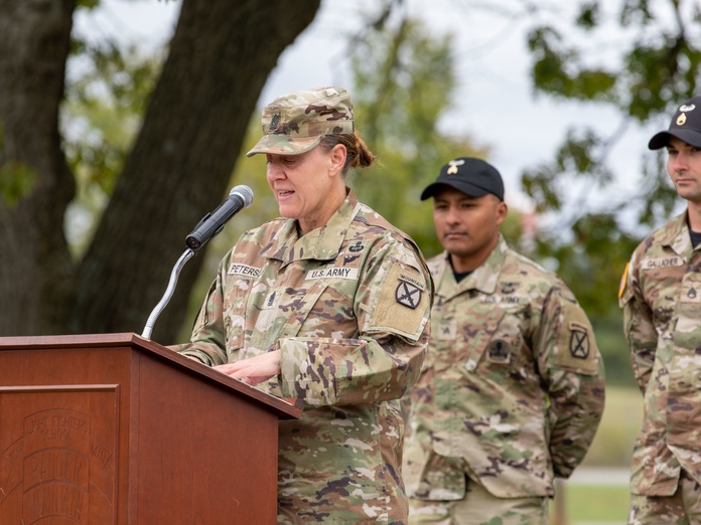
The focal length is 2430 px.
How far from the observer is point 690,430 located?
9.47 meters

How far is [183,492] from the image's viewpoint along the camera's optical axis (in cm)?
613

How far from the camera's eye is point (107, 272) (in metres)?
15.7

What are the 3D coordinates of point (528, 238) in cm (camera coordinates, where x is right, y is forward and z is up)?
(145, 1981, 19)

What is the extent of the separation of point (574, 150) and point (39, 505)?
14341 millimetres

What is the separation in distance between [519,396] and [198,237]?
4700 mm

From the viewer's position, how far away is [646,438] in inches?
389

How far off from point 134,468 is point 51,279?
10079mm

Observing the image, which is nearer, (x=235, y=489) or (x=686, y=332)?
(x=235, y=489)

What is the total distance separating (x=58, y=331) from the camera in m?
15.7

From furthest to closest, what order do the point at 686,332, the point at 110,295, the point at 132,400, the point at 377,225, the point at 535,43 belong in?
the point at 535,43 > the point at 110,295 > the point at 686,332 > the point at 377,225 > the point at 132,400

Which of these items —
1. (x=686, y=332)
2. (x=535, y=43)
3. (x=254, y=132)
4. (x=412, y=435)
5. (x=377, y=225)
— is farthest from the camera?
(x=254, y=132)

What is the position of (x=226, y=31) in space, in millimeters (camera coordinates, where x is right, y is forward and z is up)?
(-767, 15005, 1426)

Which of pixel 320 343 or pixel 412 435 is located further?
pixel 412 435

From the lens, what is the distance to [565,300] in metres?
11.3

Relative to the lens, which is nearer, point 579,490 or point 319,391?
point 319,391

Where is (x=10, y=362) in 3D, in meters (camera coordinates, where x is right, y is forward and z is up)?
(-0.86, 6.14, -0.25)

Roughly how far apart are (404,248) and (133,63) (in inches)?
638

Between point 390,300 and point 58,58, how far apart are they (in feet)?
30.2

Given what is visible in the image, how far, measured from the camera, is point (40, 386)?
6024 millimetres

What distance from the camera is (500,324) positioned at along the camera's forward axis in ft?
36.7

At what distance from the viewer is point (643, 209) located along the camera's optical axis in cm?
1953

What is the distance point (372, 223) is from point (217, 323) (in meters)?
0.73
